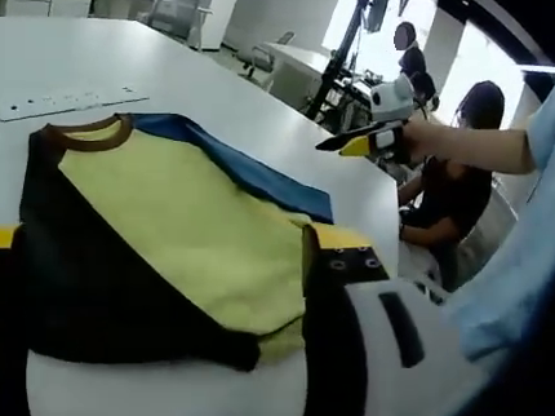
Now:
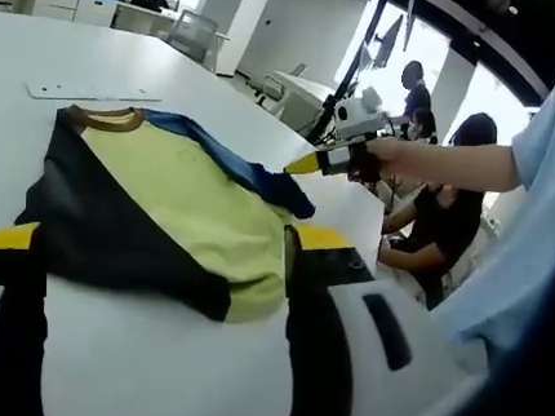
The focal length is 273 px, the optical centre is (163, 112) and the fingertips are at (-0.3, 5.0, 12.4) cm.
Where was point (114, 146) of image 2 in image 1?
[99, 171]
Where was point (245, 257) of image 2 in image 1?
[270, 295]
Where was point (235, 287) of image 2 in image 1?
[263, 337]
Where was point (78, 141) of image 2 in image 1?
[56, 175]
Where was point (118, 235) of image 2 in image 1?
[114, 295]
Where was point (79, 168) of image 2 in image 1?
[60, 208]
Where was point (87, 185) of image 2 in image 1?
[70, 228]
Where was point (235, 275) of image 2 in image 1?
[263, 326]
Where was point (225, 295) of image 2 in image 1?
[253, 346]
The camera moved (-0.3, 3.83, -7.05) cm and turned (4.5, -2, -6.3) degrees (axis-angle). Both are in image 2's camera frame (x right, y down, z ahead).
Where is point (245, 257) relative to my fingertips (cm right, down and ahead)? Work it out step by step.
In image 1: (270, 295)
Lens distortion: too large to triangulate
Depth by eye: about 24.6 cm
Right of the camera: about 8.6 cm
Down from the camera: about 15.1 cm
Offset = (right, down, depth) - fingertips = (8.6, 15.1, 24.6) - (-0.3, 5.0, 12.4) = (8.9, 10.1, 12.2) cm
Is that point where the fingertips would close? no
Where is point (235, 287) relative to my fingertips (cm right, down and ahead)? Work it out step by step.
In image 1: (263, 337)
Lens distortion: too large to triangulate
Depth by eye: about 20.8 cm
Right of the camera: about 6.7 cm
Down from the camera: about 16.1 cm
Offset = (right, down, depth) - fingertips = (6.7, 16.1, 20.8) - (-0.3, 5.0, 12.4) = (7.0, 11.1, 8.4) cm
Is that point where the fingertips would close? no
